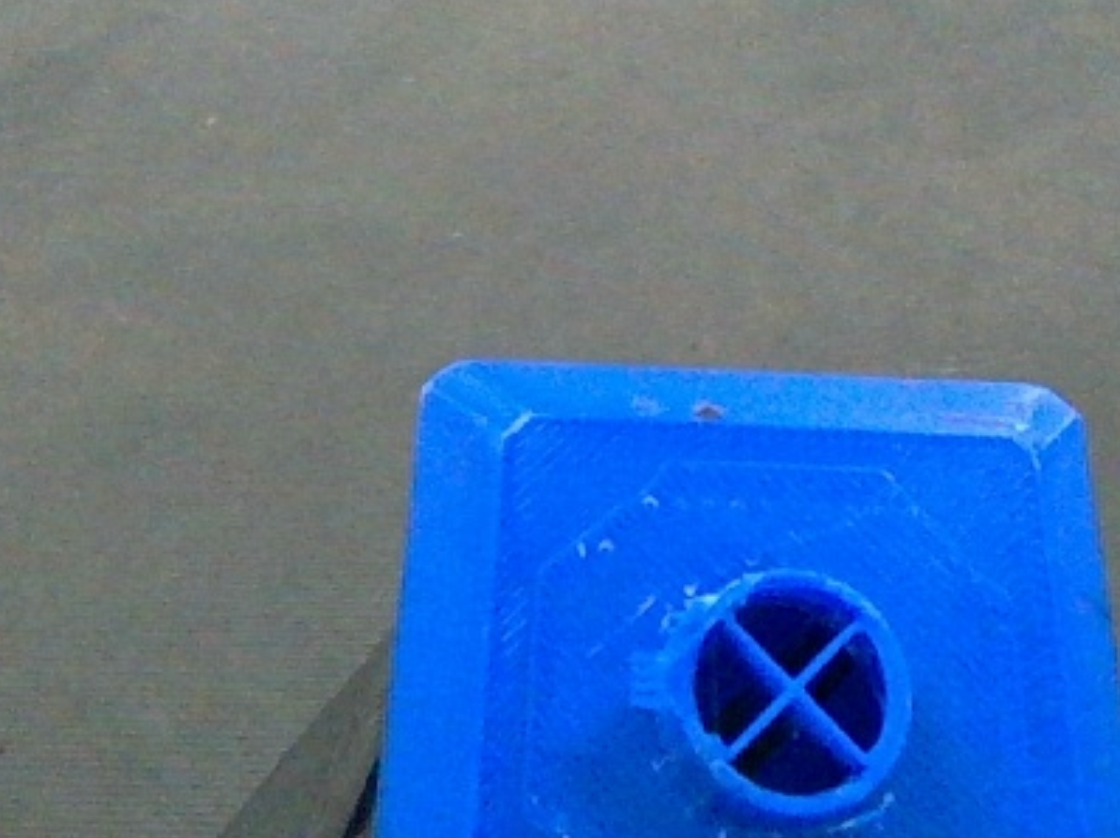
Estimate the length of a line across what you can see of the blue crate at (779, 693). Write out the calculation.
Real size ≈ 4.3 cm
Endpoints: (392, 693), (1118, 693)
Size in pixels = 1118 − 392 = 726 px
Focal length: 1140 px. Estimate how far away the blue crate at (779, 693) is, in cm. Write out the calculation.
Depth = focal length × real size / size in pixels = 1140 × 4.3 / 726 = 6.8 cm
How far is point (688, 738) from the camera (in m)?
0.062
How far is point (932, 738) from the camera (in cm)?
6.5
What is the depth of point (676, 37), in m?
0.611
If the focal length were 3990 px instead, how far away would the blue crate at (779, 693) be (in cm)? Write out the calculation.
Depth = focal length × real size / size in pixels = 3990 × 4.3 / 726 = 23.6 cm
